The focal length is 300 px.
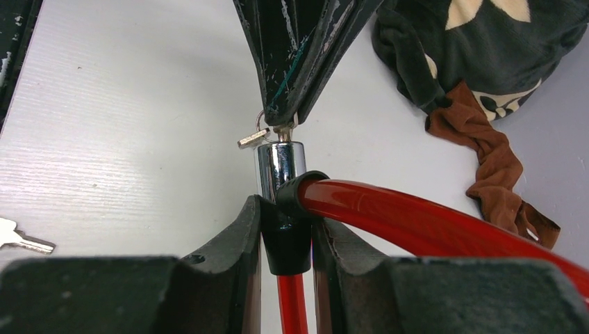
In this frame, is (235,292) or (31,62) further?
(31,62)

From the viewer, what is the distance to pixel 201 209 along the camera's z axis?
0.836ft

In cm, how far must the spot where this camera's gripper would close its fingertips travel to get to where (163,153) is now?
15.3

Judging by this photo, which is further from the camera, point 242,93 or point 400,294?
point 242,93

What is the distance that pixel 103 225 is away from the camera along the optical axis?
0.216 m

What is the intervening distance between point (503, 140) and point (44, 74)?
618 millimetres

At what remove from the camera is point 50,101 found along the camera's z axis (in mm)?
223

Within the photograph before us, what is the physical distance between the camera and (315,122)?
1.166 ft

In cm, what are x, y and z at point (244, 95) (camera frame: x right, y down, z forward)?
(-5.0, -7.6, 31.5)

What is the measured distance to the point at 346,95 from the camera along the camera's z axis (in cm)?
39.8

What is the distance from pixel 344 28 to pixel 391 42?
14.32 inches

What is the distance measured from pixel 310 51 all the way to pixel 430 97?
0.381m

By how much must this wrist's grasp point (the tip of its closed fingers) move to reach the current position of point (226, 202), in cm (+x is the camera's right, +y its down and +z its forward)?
(-5.8, 1.4, 11.9)

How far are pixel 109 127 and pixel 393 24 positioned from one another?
39.0 centimetres

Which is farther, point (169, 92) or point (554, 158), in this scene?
point (554, 158)

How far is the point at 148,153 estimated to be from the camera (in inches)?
9.74

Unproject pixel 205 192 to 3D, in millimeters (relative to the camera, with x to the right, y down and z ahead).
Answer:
(-76, 21, 262)

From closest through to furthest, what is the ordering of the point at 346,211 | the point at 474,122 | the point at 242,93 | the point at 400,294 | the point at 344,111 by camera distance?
the point at 400,294, the point at 346,211, the point at 242,93, the point at 344,111, the point at 474,122

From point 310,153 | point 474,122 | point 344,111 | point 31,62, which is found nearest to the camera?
point 31,62

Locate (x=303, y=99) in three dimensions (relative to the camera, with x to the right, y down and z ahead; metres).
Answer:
(0.005, -0.032, 0.140)

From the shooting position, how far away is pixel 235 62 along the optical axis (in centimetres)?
32.3

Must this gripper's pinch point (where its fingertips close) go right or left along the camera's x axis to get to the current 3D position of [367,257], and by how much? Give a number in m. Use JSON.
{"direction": "right", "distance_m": 0.020}

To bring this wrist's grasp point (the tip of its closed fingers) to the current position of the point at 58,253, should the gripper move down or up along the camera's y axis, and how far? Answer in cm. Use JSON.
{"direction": "down", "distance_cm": 4.0}

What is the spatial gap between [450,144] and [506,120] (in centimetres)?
20.9

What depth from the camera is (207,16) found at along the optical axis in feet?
1.059

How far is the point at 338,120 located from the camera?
1.231 ft

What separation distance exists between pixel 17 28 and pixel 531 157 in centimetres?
74.0
